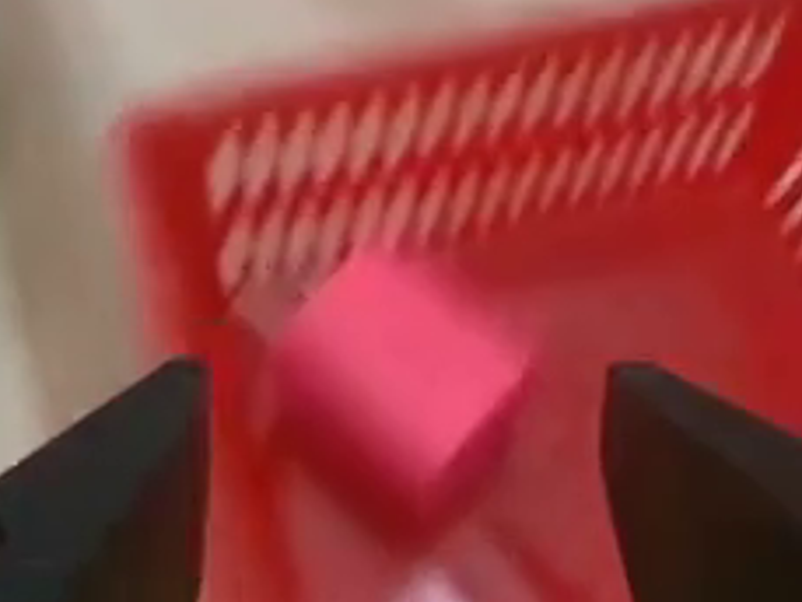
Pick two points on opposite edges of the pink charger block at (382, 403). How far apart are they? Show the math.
Physical span ≈ 4.3 cm
Edges: (323, 471), (474, 300)
Span in the image = sqrt((474 - 323)^2 + (471 - 300)^2) = 228 px
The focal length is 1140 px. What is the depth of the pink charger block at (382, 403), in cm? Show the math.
Distance from the camera = focal length * physical span / span in the image = 1140 * 4.3 / 228 = 21.5 cm
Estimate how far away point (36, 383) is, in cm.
23.7
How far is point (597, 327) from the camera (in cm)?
24.0
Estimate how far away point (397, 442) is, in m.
0.194
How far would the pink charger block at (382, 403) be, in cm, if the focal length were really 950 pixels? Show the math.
Distance from the camera = focal length * physical span / span in the image = 950 * 4.3 / 228 = 17.9 cm
